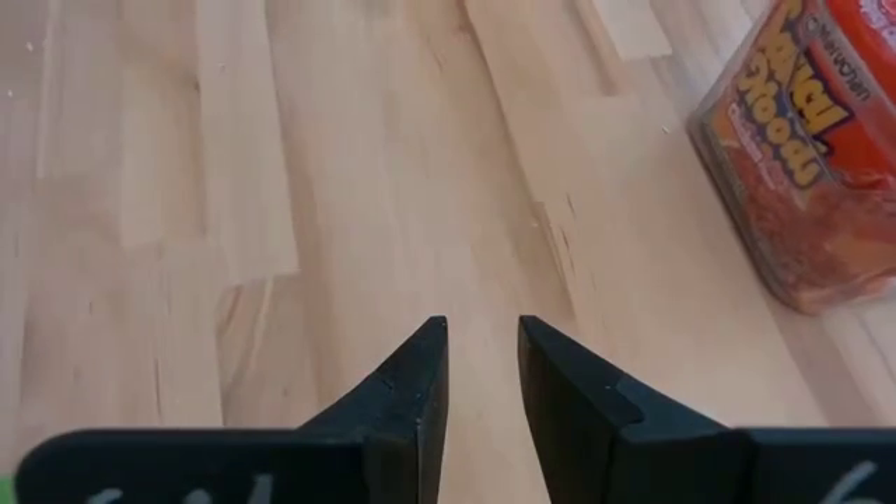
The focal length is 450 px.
The lateral and vertical move bringing the gripper in line with the orange-red Maruchan packet is 153 millimeters to the right and 42 millimeters up.
Only counting the approach direction, the orange-red Maruchan packet is forward of the fingertip plane by 124 millimeters.
